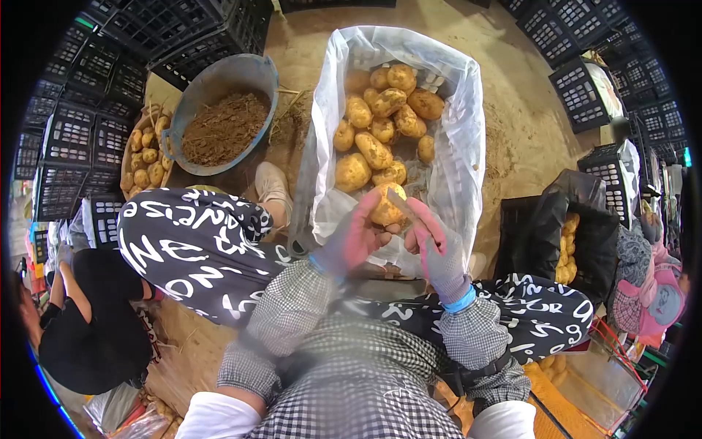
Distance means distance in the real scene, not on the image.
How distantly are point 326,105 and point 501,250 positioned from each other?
693 mm

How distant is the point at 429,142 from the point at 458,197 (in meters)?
0.226

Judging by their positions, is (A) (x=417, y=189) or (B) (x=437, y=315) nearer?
(B) (x=437, y=315)

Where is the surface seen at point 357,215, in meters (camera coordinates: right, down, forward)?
(0.002, -0.012, 0.312)

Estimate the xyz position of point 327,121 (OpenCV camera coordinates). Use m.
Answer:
(-0.052, -0.194, 0.393)

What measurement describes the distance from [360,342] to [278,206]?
381mm

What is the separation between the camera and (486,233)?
682mm

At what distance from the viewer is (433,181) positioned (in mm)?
556

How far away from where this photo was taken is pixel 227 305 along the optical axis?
273 millimetres

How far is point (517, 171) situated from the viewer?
68.0 centimetres

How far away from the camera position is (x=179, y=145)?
0.522 m

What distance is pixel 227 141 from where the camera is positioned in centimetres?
58.3

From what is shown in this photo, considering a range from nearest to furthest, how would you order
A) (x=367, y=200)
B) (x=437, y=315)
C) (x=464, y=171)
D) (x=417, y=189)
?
(x=367, y=200) < (x=437, y=315) < (x=464, y=171) < (x=417, y=189)

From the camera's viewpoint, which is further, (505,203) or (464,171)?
(505,203)

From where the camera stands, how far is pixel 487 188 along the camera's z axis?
26.67 inches

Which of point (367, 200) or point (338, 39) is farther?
point (338, 39)

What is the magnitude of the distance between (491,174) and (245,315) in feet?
2.644

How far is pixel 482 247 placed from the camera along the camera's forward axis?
68.2 cm

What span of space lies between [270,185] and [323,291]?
0.387 metres

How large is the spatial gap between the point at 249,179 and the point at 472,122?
2.142 feet

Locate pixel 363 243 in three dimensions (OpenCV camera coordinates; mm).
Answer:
(12, 30, 352)

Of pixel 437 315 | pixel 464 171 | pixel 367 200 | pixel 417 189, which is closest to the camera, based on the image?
pixel 367 200

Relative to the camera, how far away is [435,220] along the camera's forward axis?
0.961ft
